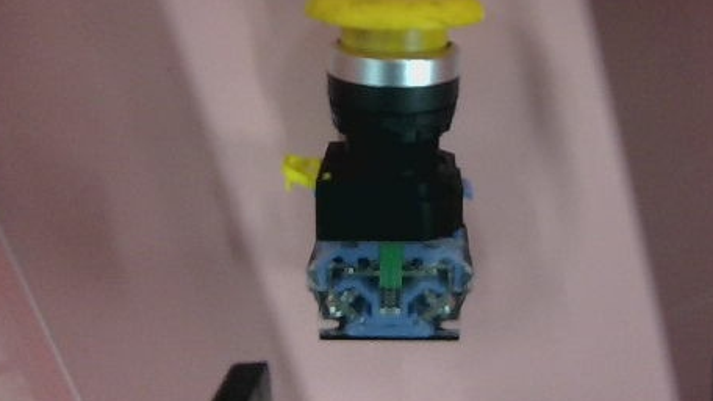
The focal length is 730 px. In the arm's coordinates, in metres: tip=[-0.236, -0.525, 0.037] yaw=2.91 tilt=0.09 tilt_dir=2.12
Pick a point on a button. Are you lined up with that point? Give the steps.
Button: pixel (393, 179)
Where the gripper would land: (470, 305)
Offset right in the picture: about -0.019 m
Offset up in the picture: about 0.044 m
Picture right, in the arm's axes = (cos(yaw), sin(yaw)) = (cos(2.91), sin(2.91)) = (-0.973, 0.230)
Picture up, in the arm's axes = (-sin(yaw), cos(yaw)) = (-0.230, -0.973)
Move = offset right * picture right + offset up * picture up = -0.019 * (-0.973, 0.230) + 0.044 * (-0.230, -0.973) = (0.008, -0.047) m
Goal = tip + move = (-0.236, -0.525) + (0.008, -0.047) = (-0.228, -0.572) m
Distance to move = sqrt(0.008^2 + (-0.047)^2) = 0.048 m
Lined up (within 0.02 m)? 0.048 >= 0.02, so no
